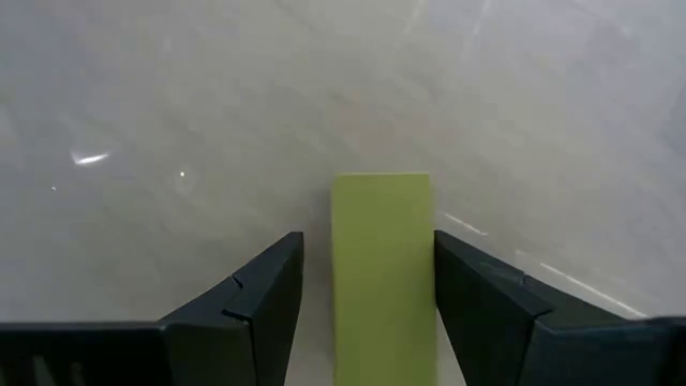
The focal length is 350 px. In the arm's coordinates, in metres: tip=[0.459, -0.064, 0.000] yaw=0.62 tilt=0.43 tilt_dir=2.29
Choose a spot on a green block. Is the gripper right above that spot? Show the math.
Green block: at (381, 268)
Going straight down, the gripper lands at: (374, 248)
Error right in the image ≈ 0.002 m
Error up in the image ≈ -0.005 m
Image right, in the arm's axes = (cos(yaw), sin(yaw)) = (cos(0.62), sin(0.62)) = (0.814, 0.581)
Image up, in the arm's axes = (-sin(yaw), cos(yaw)) = (-0.581, 0.814)
Move = error right · image right + error up · image up = 0.002 · (0.814, 0.581) + (-0.005) · (-0.581, 0.814) = (0.005, -0.003) m
New position = tip + move = (0.459, -0.064) + (0.005, -0.003) = (0.464, -0.067) m
Length of the move = √(0.005² + (-0.003)²) = 0.006 m
Lined up (within 0.02 m)? 0.006 < 0.02, so yes
